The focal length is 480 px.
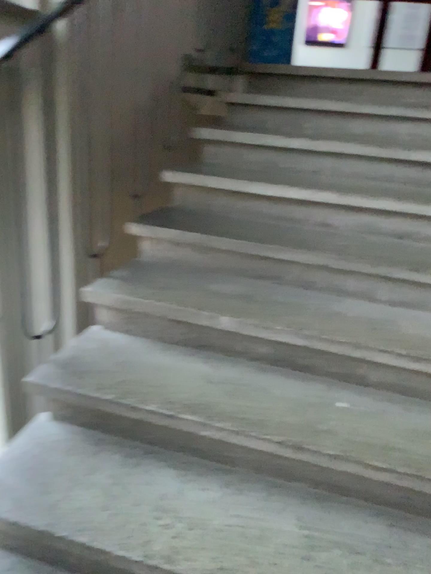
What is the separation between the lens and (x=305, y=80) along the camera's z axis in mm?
2654

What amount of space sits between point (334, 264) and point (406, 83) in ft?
4.60

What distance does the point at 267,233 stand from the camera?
6.06 feet

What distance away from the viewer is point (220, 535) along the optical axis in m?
1.12

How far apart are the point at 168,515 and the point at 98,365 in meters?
0.51

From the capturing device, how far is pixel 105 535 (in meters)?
1.09

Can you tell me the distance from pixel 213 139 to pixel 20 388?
1.45 m

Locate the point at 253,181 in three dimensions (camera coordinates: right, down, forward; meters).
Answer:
(0.16, -0.42, 2.01)

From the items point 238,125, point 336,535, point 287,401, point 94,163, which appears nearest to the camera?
point 336,535

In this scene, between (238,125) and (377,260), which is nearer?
(377,260)

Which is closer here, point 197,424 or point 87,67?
point 197,424

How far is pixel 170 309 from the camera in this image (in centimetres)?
152

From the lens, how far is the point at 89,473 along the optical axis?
4.16ft

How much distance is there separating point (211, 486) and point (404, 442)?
1.69ft

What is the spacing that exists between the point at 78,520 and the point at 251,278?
0.97 m

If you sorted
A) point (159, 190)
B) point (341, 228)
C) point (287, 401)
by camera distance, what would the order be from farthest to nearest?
1. point (159, 190)
2. point (341, 228)
3. point (287, 401)

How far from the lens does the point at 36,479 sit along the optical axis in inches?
48.5

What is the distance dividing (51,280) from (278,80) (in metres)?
1.66

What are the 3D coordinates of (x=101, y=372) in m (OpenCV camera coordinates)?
(-0.34, 0.28, 1.43)

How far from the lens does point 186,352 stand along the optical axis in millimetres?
1577

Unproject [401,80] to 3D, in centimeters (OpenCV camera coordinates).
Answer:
(98, -105, 249)

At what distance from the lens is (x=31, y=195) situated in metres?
1.90

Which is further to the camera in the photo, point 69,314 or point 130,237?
point 130,237
